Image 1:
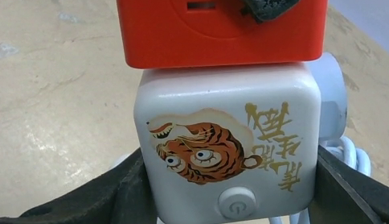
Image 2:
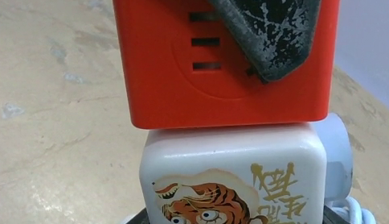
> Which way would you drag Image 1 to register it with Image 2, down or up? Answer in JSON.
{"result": "down"}
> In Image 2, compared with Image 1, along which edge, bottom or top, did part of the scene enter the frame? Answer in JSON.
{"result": "top"}
